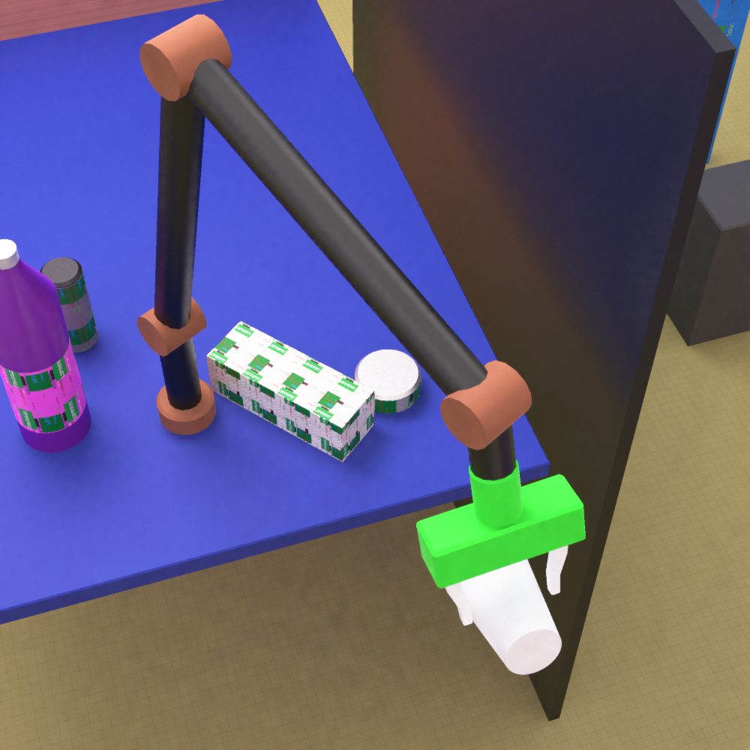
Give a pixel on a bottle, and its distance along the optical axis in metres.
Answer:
(38, 358), 1.466 metres

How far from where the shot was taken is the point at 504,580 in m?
1.269

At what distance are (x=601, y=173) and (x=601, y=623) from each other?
3.679ft

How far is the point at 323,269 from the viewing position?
70.93 inches

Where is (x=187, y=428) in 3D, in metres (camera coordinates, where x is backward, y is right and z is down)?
(-1.602, -0.234, 0.067)

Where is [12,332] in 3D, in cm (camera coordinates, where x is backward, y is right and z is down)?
(-142.5, -40.2, -4.7)

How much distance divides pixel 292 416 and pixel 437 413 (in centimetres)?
19.0

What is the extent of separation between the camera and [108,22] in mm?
2170

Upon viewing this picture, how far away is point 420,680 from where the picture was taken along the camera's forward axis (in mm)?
2252

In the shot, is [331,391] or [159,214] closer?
[159,214]

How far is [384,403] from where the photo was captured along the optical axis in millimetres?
1617

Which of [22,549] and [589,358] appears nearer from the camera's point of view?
[22,549]

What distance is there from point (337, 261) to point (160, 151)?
0.769 feet

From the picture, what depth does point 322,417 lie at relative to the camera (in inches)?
60.91

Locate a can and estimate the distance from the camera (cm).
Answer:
[73, 301], 162.6 cm

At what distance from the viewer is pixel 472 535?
3.879 feet

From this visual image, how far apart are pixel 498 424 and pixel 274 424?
573 millimetres

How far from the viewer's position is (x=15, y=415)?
1.571 meters

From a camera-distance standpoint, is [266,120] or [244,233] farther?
[244,233]
